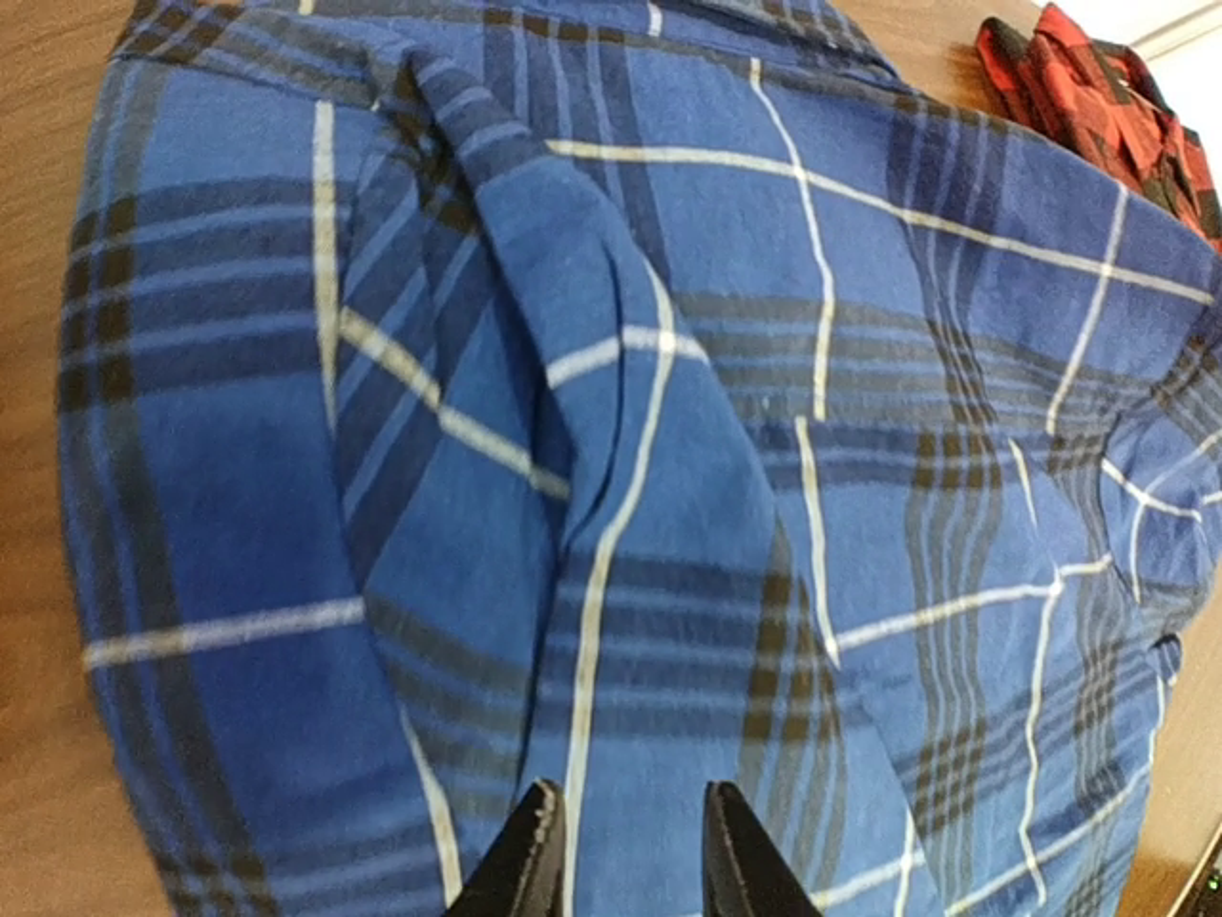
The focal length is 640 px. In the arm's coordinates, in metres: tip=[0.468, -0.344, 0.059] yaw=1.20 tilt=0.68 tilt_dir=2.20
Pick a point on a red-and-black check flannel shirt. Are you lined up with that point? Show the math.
Red-and-black check flannel shirt: at (1079, 90)
Spot straight below the gripper: (579, 765)
Error right in the image ≈ 0.230 m
Error up in the image ≈ 0.252 m
Image right, in the arm's axes = (cos(yaw), sin(yaw)) = (cos(1.20), sin(1.20)) = (0.362, 0.932)
Image up, in the arm's axes = (-sin(yaw), cos(yaw)) = (-0.932, 0.362)
Move = error right × image right + error up × image up = 0.230 × (0.362, 0.932) + 0.252 × (-0.932, 0.362) = (-0.152, 0.306) m
Goal = tip + move = (0.468, -0.344) + (-0.152, 0.306) = (0.316, -0.038) m
Distance to move = √((-0.152)² + 0.306²) = 0.342 m
Lined up (within 0.02 m)? 0.342 ≥ 0.02, so no
